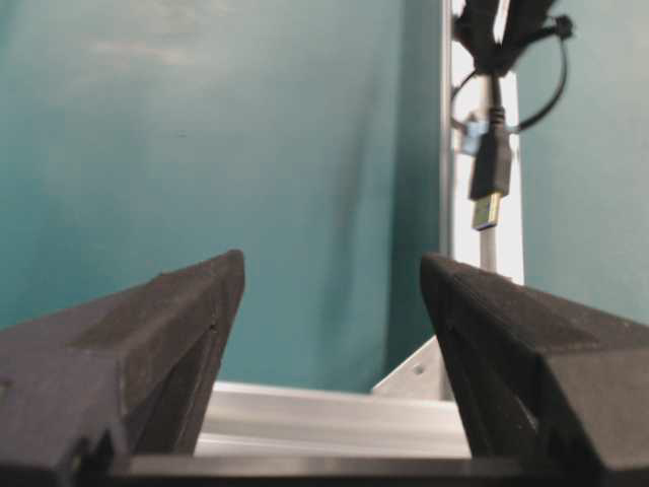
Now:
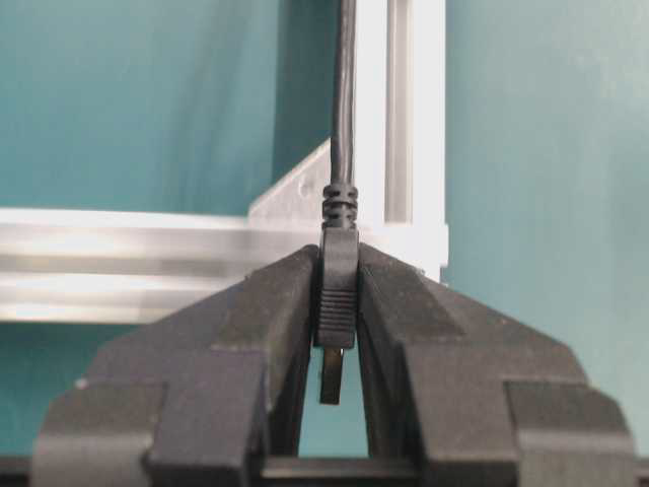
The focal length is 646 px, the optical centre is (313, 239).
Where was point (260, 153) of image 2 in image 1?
[374, 344]
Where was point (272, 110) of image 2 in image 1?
[383, 311]
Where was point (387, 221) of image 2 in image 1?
hidden
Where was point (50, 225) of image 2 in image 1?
[227, 391]
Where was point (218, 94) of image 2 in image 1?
[342, 298]
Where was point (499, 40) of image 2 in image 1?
[557, 263]
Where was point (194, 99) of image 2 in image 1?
[324, 301]
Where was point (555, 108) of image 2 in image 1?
hidden
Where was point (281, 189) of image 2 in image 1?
[398, 371]
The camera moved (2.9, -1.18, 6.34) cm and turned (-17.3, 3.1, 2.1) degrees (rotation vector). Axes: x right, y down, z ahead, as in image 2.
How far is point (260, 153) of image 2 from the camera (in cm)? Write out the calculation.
Same point in image 1: (374, 344)
Lens distortion: small
Corrected for the turn = (374, 344) rotated by (17.3, -3.1, -2.1) degrees = (339, 146)
Parallax in x = 339 - 260 = 79 px
Pixels from centre = 339 - 313 = 26 px
Depth = (focal length * move right - pixels from centre * move ahead) / parallax = (646 * 2.9 - 26 * 6.34) / 79 = (1873.4 - 164.84) / 79 = 1708.56 / 79 = 21.6 cm
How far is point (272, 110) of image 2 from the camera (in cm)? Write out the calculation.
Same point in image 1: (383, 311)
Lens distortion: small
Corrected for the turn = (383, 311) rotated by (17.3, -3.1, -2.1) degrees = (347, 112)
Parallax in x = 347 - 272 = 75 px
Pixels from centre = 347 - 313 = 34 px
Depth = (focal length * move right - pixels from centre * move ahead) / parallax = (646 * 2.9 - 34 * 6.34) / 75 = (1873.4 - 215.56) / 75 = 1657.84 / 75 = 22.1 cm
